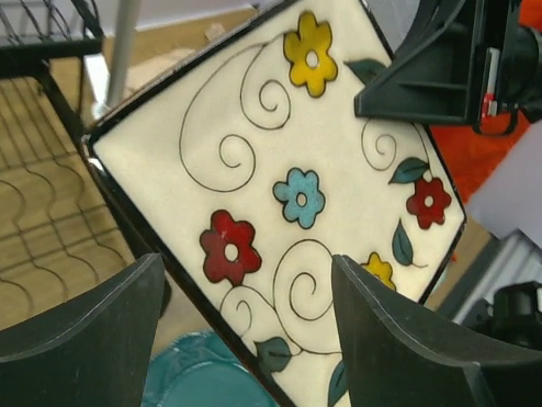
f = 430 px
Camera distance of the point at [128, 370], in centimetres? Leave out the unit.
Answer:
10.9
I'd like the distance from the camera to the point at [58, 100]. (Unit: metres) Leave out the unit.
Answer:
0.561
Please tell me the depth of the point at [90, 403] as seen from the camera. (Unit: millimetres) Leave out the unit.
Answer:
86
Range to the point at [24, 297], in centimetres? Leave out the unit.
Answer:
44.3
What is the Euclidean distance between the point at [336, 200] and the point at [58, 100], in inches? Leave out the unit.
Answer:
18.0
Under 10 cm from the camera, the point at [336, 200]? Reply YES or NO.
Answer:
NO
